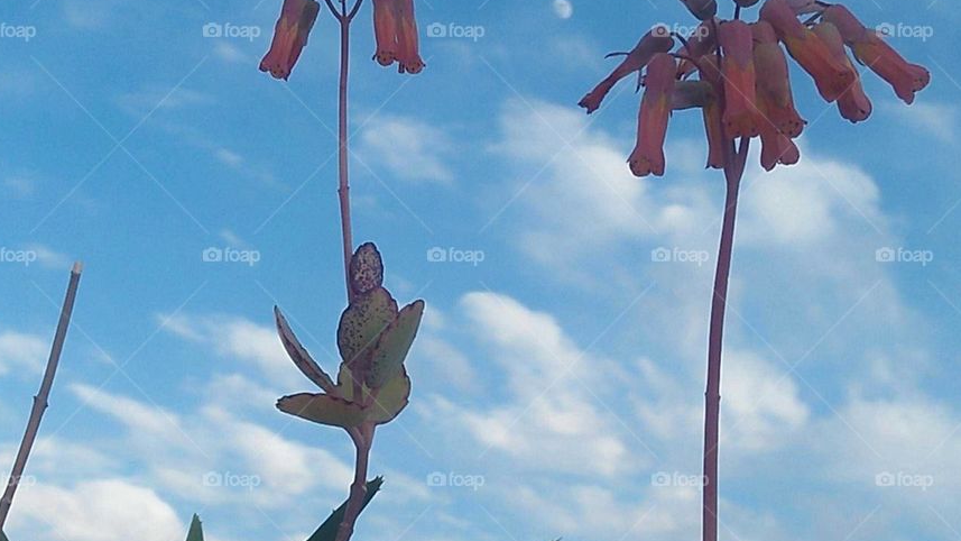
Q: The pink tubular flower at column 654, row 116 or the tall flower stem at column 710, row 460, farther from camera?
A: The pink tubular flower
